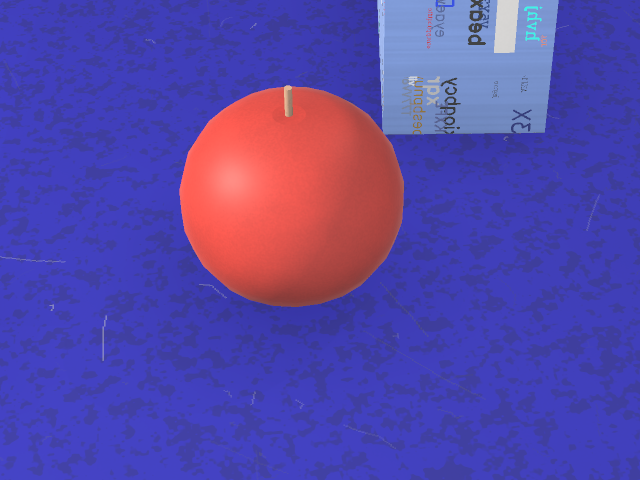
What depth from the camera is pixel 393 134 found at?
56.3cm

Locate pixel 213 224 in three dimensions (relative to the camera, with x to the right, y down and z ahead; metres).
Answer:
(-0.033, -0.005, 0.459)

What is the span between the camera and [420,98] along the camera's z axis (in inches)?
21.68

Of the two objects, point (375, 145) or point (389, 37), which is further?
point (389, 37)

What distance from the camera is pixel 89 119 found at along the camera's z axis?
573mm

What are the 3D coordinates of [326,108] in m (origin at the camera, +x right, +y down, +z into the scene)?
(0.002, -0.041, 0.467)

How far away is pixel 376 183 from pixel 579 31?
7.41 inches

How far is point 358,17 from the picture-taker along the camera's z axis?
0.622 metres

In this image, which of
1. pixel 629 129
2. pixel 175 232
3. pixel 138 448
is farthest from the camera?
pixel 629 129

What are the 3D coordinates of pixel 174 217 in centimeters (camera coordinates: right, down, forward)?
(-5.2, -0.8, 53.0)

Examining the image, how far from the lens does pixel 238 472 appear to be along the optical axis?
44.3 centimetres

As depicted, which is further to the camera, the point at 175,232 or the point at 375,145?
the point at 175,232

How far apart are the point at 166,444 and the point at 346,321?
7.6cm

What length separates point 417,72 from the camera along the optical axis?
543mm

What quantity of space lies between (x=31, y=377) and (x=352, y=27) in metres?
0.221

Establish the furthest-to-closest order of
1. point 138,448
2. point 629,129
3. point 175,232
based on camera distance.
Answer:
point 629,129 > point 175,232 > point 138,448

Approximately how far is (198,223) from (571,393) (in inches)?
5.03

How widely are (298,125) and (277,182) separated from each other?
0.83 inches

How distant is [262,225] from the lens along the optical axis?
451 mm

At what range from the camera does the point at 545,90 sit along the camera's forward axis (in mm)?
548

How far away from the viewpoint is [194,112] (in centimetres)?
57.6

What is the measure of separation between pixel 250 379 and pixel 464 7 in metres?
0.155

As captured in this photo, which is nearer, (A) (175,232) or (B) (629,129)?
(A) (175,232)
